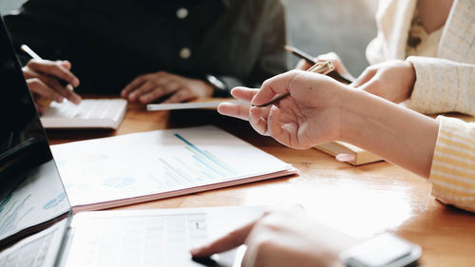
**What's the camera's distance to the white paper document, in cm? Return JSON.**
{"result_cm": 80.8}

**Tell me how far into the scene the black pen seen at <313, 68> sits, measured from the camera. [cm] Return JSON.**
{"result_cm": 82.0}

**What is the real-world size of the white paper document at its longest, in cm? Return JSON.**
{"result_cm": 29.0}

